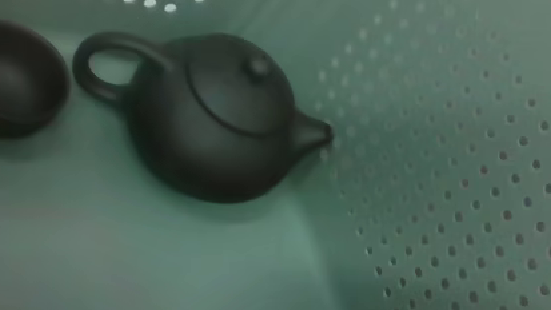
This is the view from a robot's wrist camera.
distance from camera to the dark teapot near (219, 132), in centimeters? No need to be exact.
approximately 34 cm
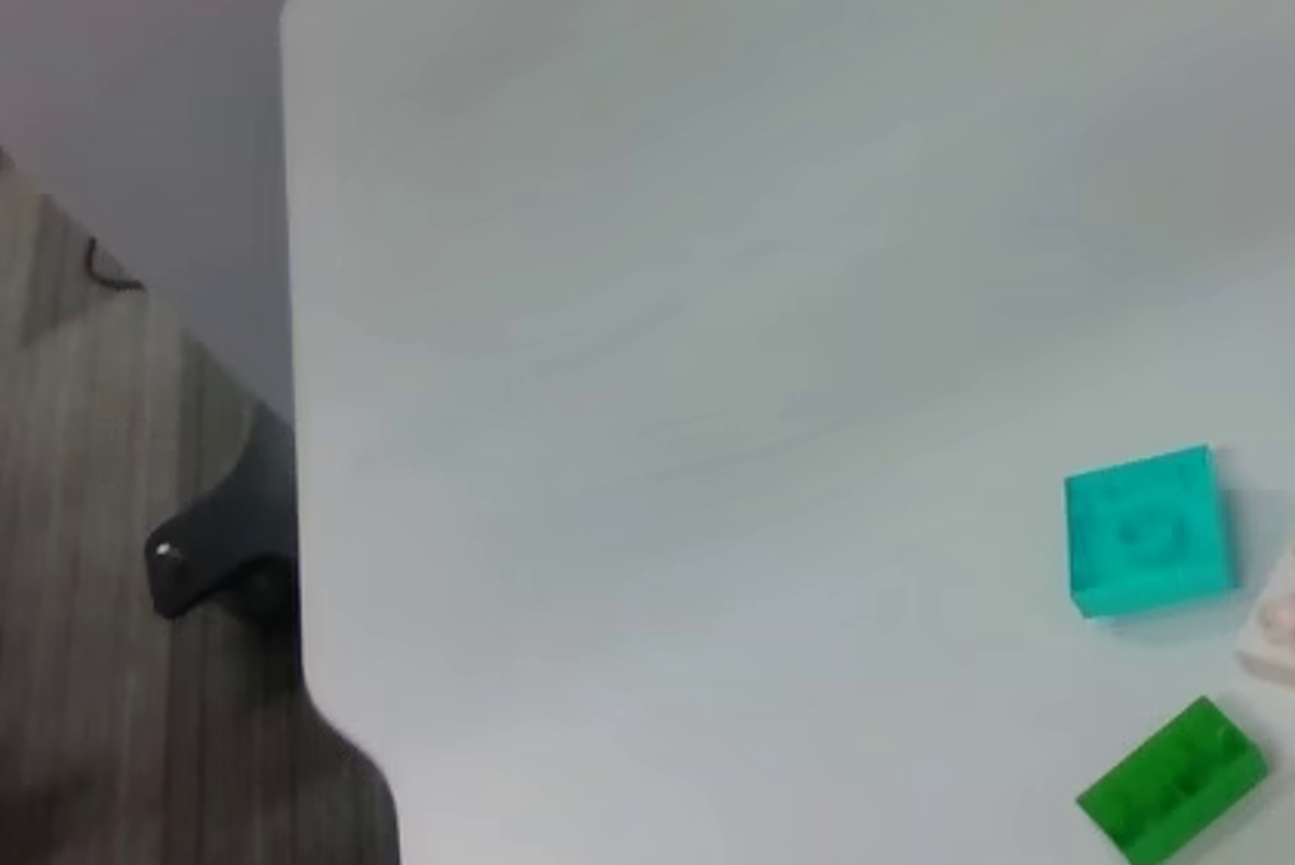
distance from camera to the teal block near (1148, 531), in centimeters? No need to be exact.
approximately 38 cm
